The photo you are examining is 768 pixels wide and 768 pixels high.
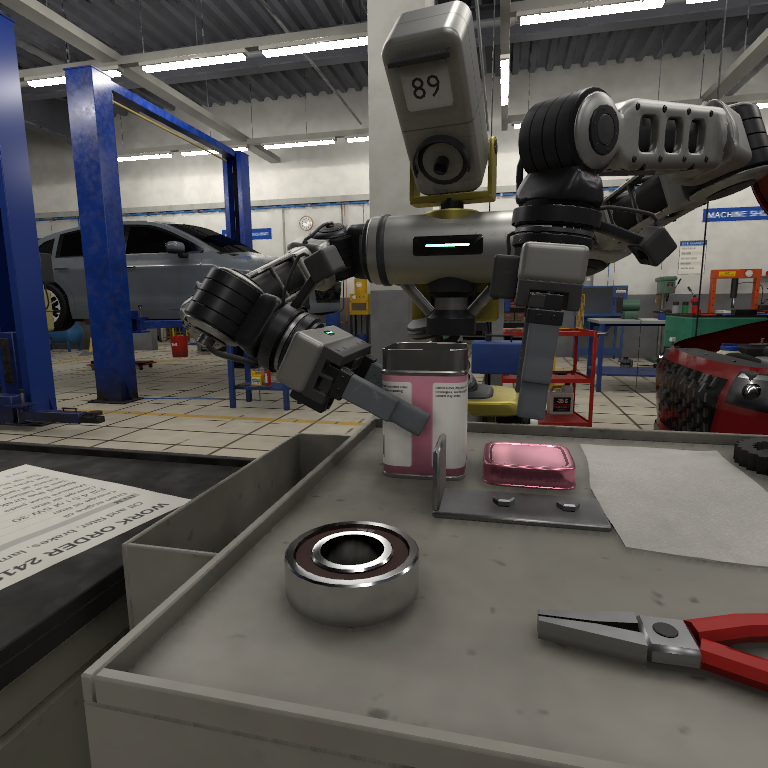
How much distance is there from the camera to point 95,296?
5.49 m

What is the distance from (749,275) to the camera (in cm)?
848.7

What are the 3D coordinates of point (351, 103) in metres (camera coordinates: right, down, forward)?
(-0.649, -5.599, 10.052)

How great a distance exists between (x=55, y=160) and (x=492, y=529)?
14.81 meters

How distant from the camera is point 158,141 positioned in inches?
437.73

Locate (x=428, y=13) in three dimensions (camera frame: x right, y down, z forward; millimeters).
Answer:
(64, -531, 722)

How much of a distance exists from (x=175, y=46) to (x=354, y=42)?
448.6 centimetres

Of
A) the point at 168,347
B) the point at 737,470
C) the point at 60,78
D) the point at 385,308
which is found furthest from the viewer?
the point at 168,347

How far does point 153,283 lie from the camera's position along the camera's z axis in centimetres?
615.8

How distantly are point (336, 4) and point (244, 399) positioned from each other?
19.237ft

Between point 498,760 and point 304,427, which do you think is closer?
point 498,760

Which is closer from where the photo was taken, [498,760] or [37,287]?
[498,760]

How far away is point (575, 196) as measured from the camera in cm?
38.2

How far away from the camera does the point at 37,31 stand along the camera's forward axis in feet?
25.30

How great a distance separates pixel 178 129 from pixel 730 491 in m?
7.83

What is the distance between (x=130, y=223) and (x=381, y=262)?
658.5 centimetres

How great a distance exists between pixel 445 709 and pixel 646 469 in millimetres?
345

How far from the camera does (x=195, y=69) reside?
27.227 feet

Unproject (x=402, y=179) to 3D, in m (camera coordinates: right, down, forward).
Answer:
(0.174, -1.924, 4.739)

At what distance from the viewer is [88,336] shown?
485.83 inches

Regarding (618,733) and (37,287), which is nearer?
(618,733)

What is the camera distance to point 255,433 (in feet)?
14.02

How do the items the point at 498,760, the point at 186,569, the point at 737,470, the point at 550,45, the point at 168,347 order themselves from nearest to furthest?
the point at 498,760
the point at 186,569
the point at 737,470
the point at 550,45
the point at 168,347
